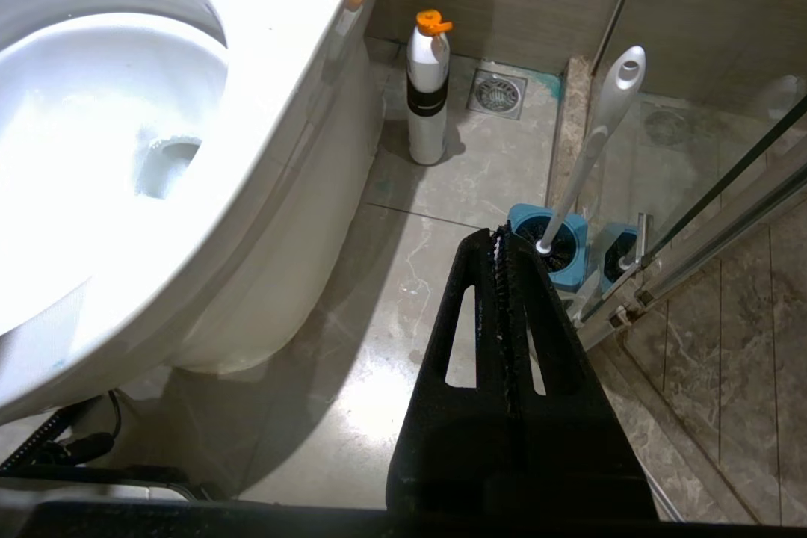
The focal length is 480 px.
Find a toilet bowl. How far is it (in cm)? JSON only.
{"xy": [173, 118], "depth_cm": 55.0}
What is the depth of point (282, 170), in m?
0.400
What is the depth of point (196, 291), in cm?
35.6
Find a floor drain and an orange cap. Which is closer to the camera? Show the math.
Floor drain: pixel (495, 96), depth ≈ 90.3 cm
Orange cap: pixel (433, 27), depth ≈ 59.1 cm
Comparison: 59.1 < 90.3
Closer: orange cap
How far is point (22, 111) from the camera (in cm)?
47.8
